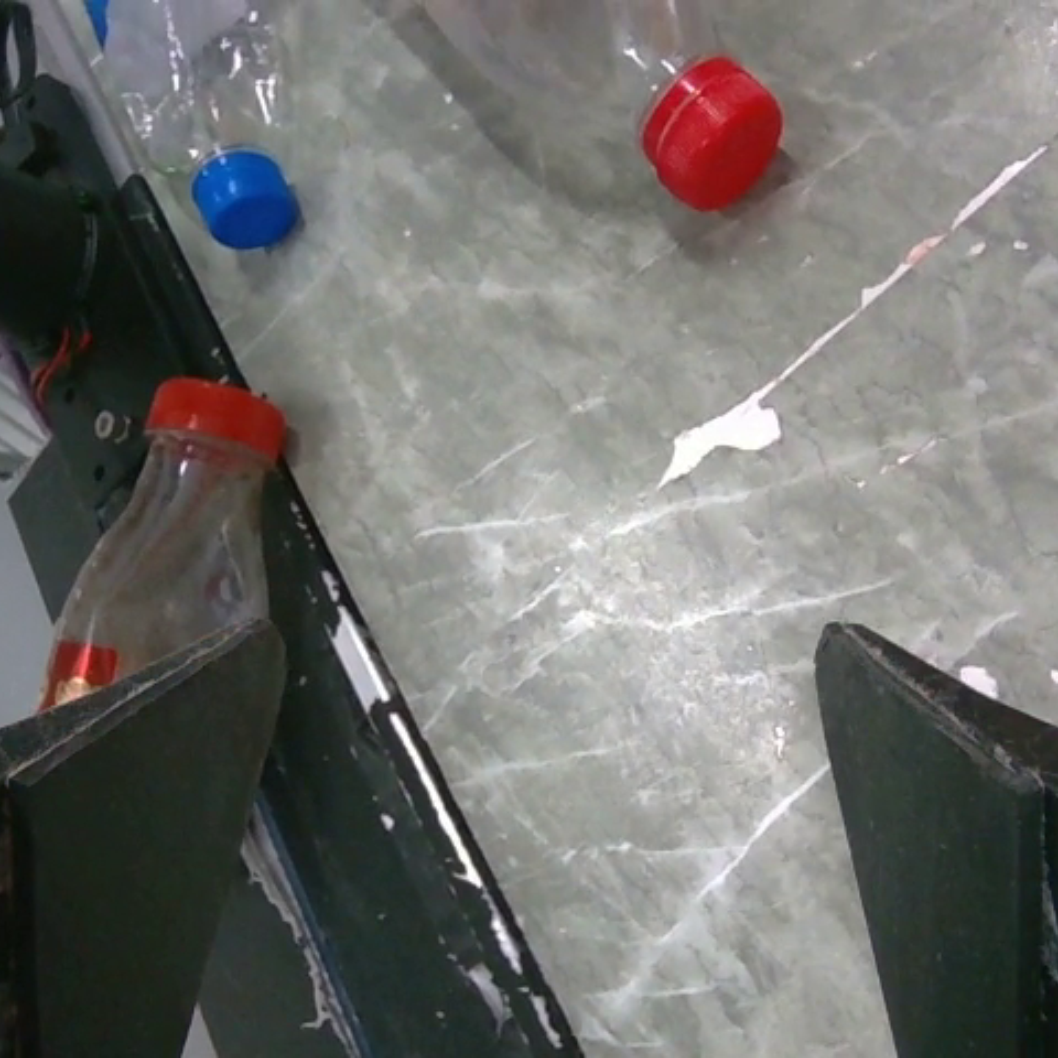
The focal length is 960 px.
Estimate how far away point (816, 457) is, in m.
0.23
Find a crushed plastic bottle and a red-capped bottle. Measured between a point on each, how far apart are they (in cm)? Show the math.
Crushed plastic bottle: at (618, 65), depth ~ 27.1 cm
Red-capped bottle: at (168, 583), depth ~ 28.0 cm
Difference across the image ~ 19.8 cm
Depth difference = 28.0 - 27.1 = 0.9 cm
Straight-line distance = sqrt(difference across the image**2 + depth difference**2) = sqrt(19.8**2 + 0.9**2) = 19.8 cm
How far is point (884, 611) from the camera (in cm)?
21.5
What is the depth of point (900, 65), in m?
0.23
